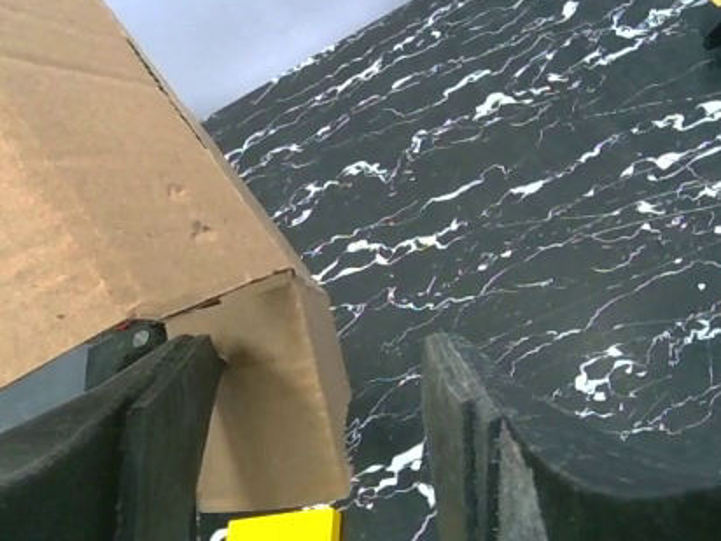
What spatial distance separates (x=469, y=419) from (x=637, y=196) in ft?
1.56

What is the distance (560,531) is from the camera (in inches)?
2.78

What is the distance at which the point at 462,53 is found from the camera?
0.74 m

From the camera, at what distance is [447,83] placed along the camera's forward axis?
721 mm

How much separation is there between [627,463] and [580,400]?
402 millimetres

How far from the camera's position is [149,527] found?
0.347 feet

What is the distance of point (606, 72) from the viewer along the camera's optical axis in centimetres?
62.6

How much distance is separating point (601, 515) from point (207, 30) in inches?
35.19

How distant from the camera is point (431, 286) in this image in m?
0.57

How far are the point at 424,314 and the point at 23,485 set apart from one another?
497 millimetres

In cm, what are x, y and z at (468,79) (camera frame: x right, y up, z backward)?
(11.1, 19.7, -71.0)

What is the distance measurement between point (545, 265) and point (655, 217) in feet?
0.29

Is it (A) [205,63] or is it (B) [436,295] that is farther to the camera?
(A) [205,63]

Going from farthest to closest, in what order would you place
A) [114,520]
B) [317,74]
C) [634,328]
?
[317,74], [634,328], [114,520]

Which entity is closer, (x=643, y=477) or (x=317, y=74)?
(x=643, y=477)

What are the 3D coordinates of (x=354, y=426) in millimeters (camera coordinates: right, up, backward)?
(-5, -119, -528)

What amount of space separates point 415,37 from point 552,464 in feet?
2.56

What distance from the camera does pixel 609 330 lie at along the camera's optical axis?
0.48 meters

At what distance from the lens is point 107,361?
0.71 meters

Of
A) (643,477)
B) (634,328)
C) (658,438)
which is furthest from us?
(634,328)

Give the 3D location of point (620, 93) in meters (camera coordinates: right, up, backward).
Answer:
(0.228, 0.155, -0.604)

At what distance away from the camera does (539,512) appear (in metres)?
0.08

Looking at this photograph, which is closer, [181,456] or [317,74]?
[181,456]
